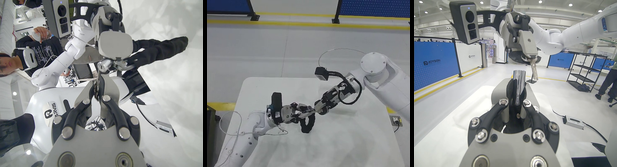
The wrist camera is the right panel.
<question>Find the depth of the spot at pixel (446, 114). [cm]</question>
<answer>It's about 112.1 cm away.</answer>
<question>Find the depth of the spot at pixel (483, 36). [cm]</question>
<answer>It's about 525.9 cm away.</answer>
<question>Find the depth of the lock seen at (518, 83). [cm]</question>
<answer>It's about 10.4 cm away.</answer>
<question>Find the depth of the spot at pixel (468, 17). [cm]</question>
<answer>It's about 12.1 cm away.</answer>
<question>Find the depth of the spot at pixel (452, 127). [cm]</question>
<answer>It's about 33.6 cm away.</answer>
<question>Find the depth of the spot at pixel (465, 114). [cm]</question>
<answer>It's about 39.9 cm away.</answer>
